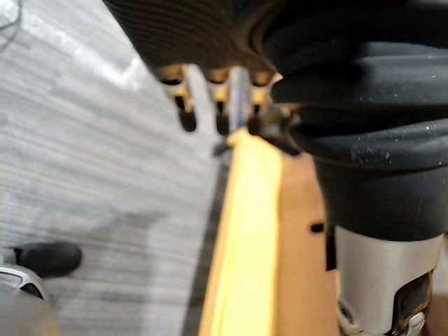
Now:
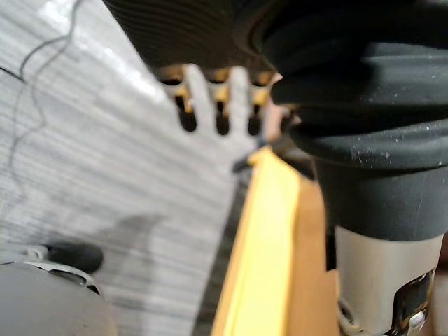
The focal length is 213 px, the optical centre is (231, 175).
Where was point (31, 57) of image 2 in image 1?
out of view
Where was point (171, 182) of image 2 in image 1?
[148, 171]
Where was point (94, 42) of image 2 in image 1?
[45, 25]
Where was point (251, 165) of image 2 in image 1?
[231, 146]
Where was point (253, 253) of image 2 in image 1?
[237, 233]
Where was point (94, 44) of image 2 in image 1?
[45, 27]
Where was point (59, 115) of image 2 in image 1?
[13, 109]
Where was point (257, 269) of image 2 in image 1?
[243, 249]
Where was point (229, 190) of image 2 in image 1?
[212, 174]
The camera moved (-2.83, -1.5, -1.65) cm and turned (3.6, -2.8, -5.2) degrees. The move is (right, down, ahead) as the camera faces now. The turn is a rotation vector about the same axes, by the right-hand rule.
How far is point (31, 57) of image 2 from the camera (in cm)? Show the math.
Same point in image 1: out of view, so can't triangulate
Depth by eye ≈ 53.3 cm
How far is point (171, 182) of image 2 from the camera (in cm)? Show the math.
Same point in image 1: (148, 171)
Lens distortion: small
With the camera's turn undone = (148, 171) rotated by (-3.6, 2.8, 5.2) degrees = (160, 177)
Shift in x = 160 - 171 = -11 px
Pixels from centre = 160 - 231 = -71 px
Depth = (focal length × move right - pixels from centre × move ahead) / shift = (213 × (-2.83) - (-71) × (-1.65)) / (-11) = (-602.79 - 117.15) / (-11) = -719.94 / (-11) = 65.4 cm
